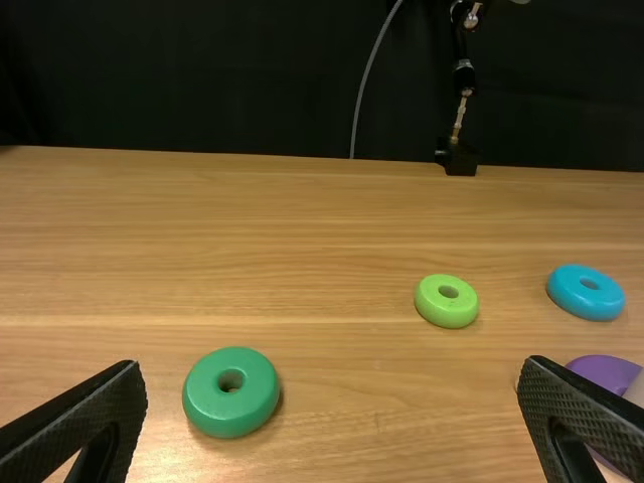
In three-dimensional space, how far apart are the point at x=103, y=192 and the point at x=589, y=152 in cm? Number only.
84.7
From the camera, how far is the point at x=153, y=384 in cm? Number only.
25.2
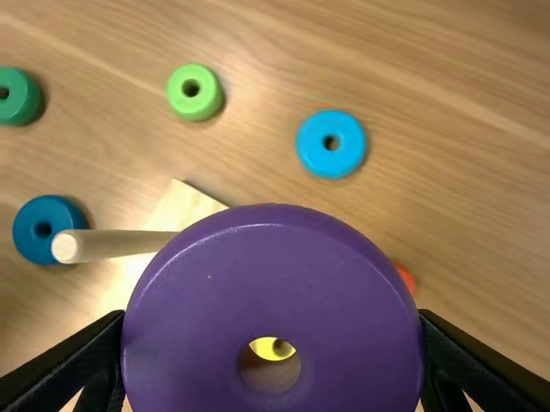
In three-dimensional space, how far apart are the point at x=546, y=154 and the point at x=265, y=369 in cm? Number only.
34.3
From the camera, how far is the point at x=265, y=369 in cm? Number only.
9.0
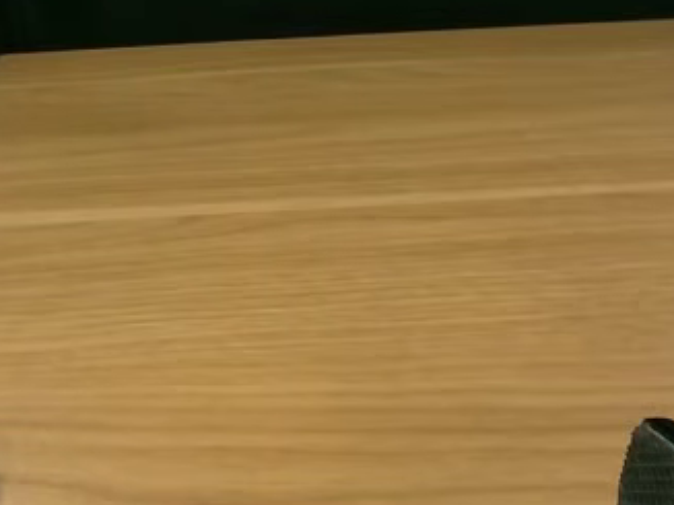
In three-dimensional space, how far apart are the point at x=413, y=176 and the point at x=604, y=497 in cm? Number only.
20.9
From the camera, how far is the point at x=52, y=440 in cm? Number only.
29.3
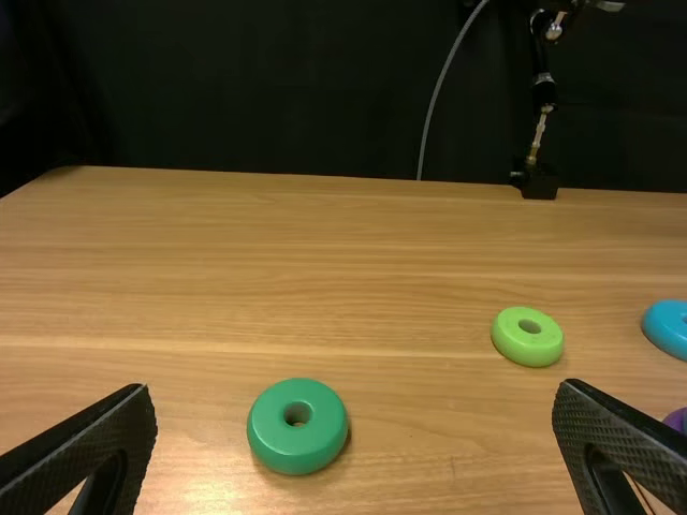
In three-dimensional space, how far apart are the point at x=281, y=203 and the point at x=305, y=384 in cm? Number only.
30.8
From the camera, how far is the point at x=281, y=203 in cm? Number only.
52.4
